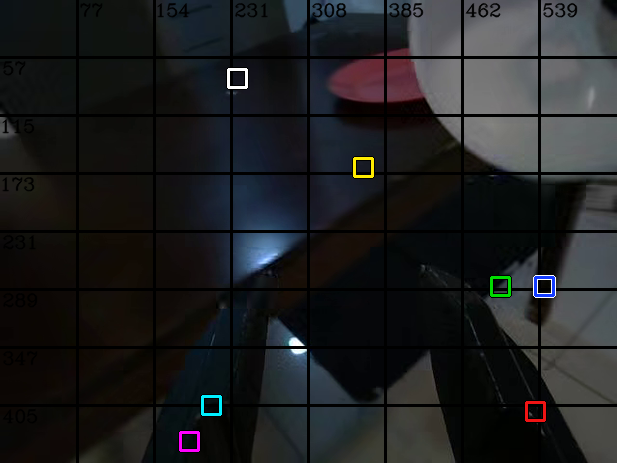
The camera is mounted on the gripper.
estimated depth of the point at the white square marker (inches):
33.0
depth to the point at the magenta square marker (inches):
2.4
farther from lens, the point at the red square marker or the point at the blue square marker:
point at the blue square marker
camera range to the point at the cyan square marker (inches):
2.6
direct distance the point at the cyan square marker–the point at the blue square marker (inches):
37.3
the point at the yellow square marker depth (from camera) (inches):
14.2
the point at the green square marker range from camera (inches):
40.0
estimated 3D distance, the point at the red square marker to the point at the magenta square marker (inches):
2.2
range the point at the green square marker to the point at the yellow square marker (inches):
32.1
